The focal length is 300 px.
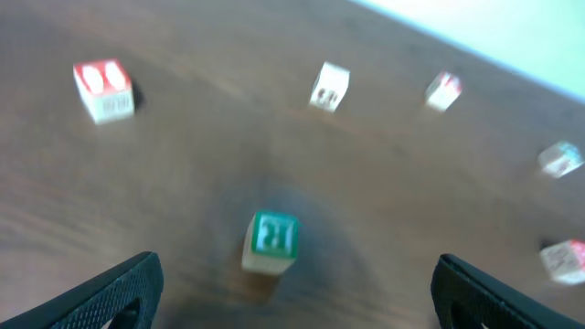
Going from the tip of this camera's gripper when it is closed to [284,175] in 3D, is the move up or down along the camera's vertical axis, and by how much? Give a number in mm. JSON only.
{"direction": "up", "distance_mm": 24}

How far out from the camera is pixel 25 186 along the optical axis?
0.188 metres

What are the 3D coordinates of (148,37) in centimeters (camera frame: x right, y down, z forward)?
(-15.0, -13.0, 30.2)

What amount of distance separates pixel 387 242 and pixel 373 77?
0.773 feet

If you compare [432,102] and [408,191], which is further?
[432,102]

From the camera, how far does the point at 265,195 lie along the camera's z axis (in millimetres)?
242

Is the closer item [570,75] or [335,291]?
[335,291]

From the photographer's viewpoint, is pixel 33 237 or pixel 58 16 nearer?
pixel 33 237

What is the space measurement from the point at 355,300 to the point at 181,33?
1.028ft

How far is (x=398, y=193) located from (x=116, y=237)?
0.786 ft

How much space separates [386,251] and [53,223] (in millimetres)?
238

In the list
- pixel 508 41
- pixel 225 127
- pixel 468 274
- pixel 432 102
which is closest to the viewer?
pixel 468 274

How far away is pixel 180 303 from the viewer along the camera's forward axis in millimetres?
179

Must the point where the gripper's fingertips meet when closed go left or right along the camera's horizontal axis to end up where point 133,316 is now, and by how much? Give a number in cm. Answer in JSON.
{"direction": "left", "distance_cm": 4.4}

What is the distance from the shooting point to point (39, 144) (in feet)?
0.676

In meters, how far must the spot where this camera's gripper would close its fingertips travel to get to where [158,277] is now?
0.045

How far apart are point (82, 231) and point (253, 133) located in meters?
0.149

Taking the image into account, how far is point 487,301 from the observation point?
69 mm

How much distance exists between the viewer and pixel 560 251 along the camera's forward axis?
0.950 ft

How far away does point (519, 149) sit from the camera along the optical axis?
41.7 cm

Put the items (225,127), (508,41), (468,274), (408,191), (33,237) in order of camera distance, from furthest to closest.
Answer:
(508,41), (408,191), (225,127), (33,237), (468,274)

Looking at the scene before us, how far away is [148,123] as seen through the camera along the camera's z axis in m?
0.243

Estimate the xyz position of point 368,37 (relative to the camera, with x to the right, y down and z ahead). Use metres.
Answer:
(0.115, -0.198, 0.461)

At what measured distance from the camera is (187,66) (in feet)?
0.974

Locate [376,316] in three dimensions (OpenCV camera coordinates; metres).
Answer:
(0.059, 0.110, 0.214)

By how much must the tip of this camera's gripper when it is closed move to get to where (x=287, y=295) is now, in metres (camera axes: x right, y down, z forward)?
(-0.004, 0.056, 0.107)

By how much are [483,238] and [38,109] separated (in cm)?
40.4
